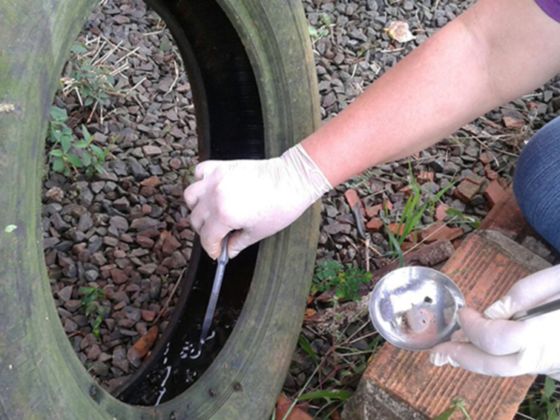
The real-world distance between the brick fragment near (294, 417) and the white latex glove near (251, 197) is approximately 25.6 cm.
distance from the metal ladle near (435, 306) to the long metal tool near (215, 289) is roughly 23.4 cm
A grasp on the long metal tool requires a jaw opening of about 1.0 cm.
